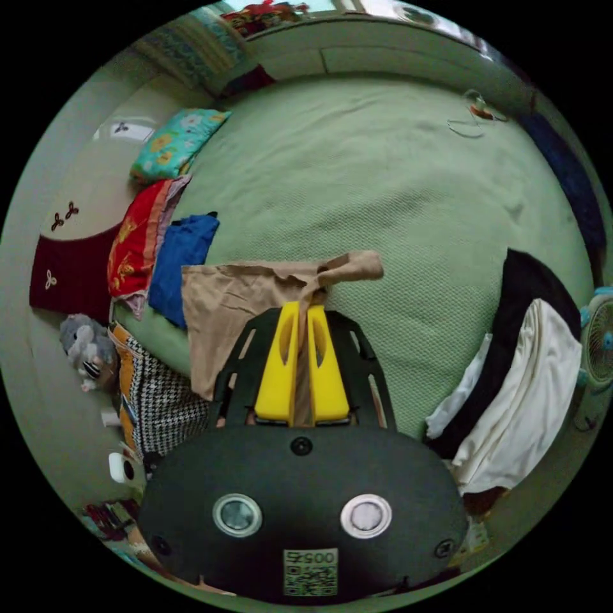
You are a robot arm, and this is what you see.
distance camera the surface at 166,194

51.6 cm

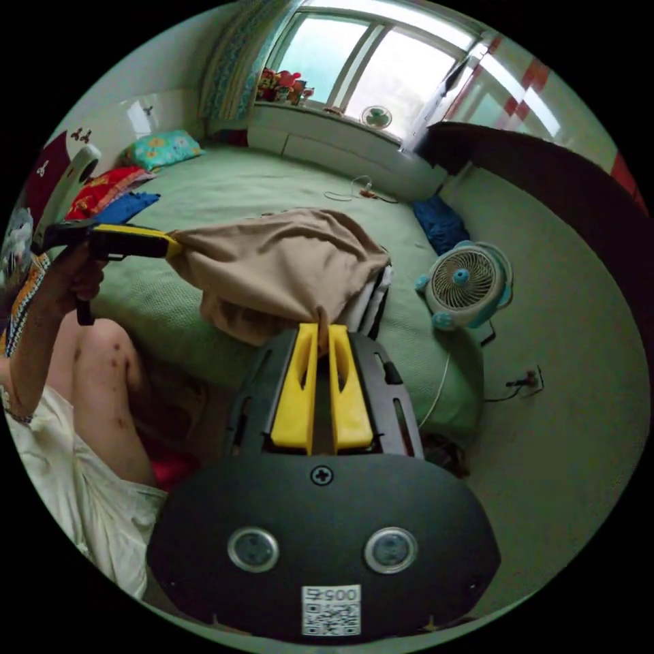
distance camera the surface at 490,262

40.3 cm

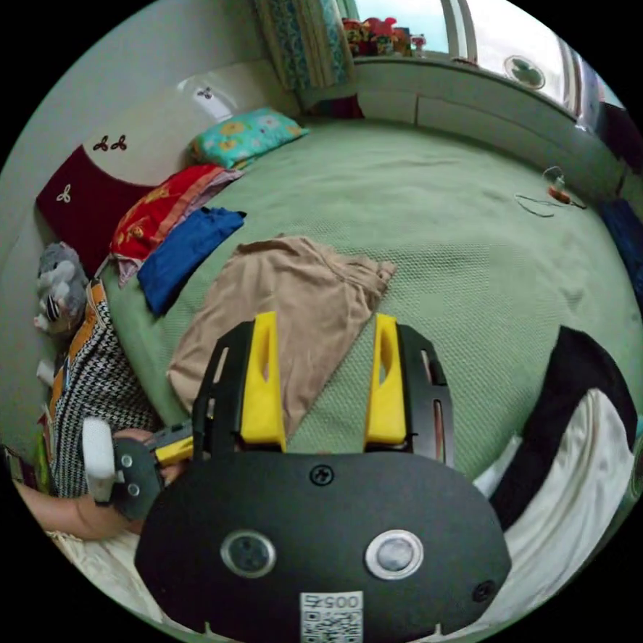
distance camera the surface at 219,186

65.8 cm

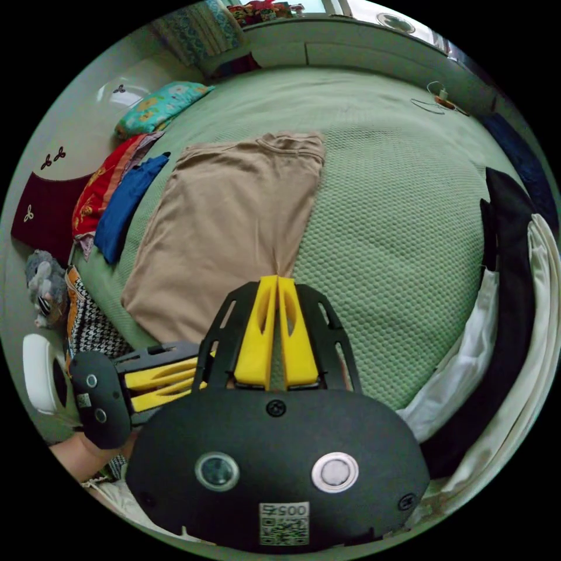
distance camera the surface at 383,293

15.7 cm

